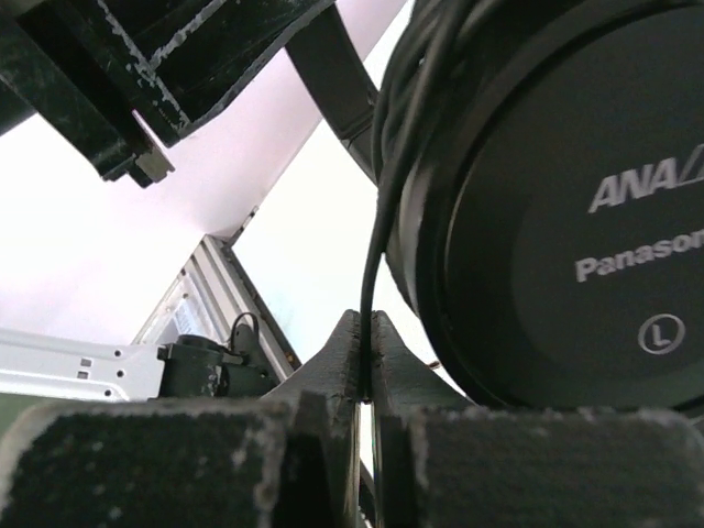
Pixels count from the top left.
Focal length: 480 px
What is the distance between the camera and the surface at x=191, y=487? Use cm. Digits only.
3
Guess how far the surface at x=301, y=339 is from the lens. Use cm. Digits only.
56
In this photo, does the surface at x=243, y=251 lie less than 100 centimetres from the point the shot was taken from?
yes
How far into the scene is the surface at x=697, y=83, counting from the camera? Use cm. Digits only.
8
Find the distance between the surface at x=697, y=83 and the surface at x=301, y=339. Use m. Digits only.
0.51
